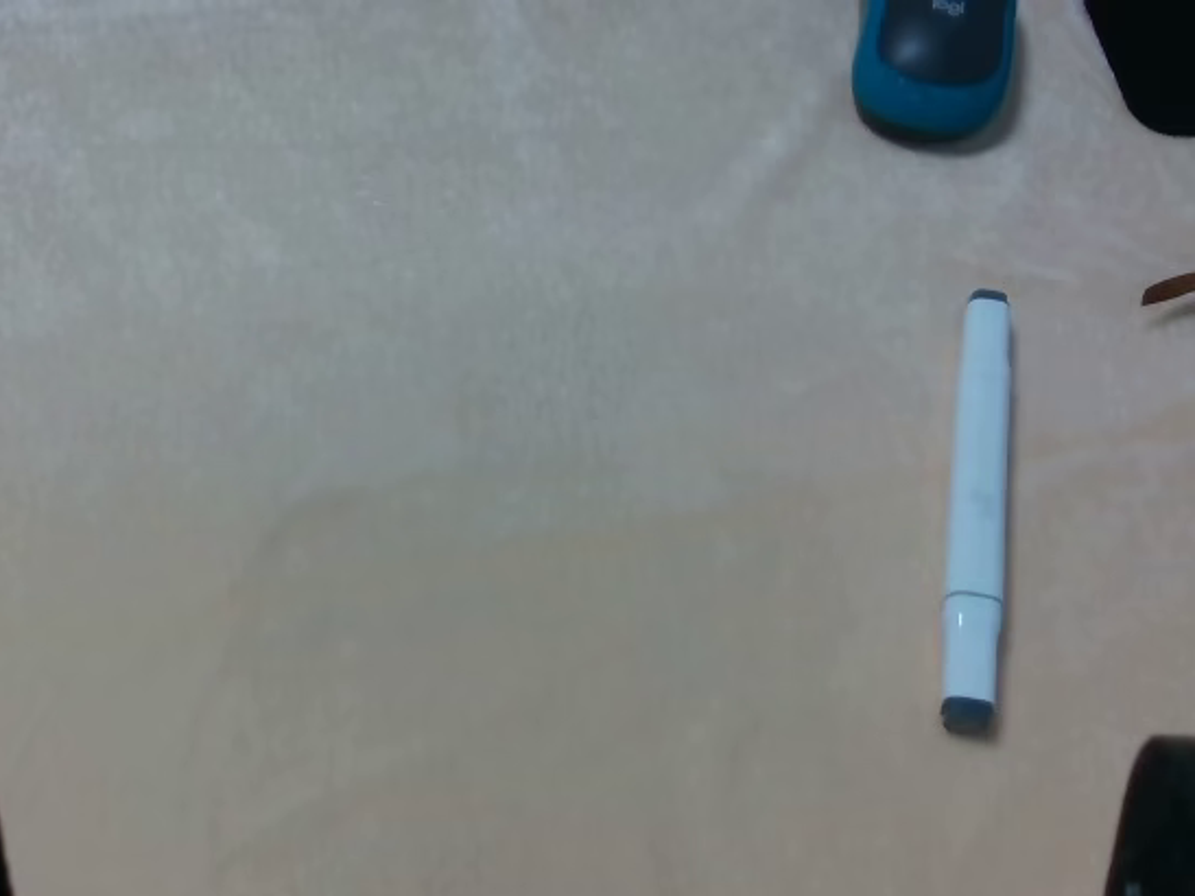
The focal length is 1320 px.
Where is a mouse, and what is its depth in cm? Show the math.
Position in the image: (929, 75)
Edge pixels: (853, 71), (1010, 71)
Size in the image = 1010 − 853 = 157 px
Physical size ≈ 5.4 cm
Depth = focal length × physical size / size in the image = 1320 × 5.4 / 157 = 45.4 cm
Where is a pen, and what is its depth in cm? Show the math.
Position in the image: (973, 606)
Edge pixels: (949, 510), (1005, 514)
Size in the image = √((1005 − 949)² + (514 − 510)²) = 56 px
Physical size ≈ 1.6 cm
Depth = focal length × physical size / size in the image = 1320 × 1.6 / 56 = 37.7 cm
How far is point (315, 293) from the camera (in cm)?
45.3
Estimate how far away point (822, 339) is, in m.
0.443
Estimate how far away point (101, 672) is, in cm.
38.1
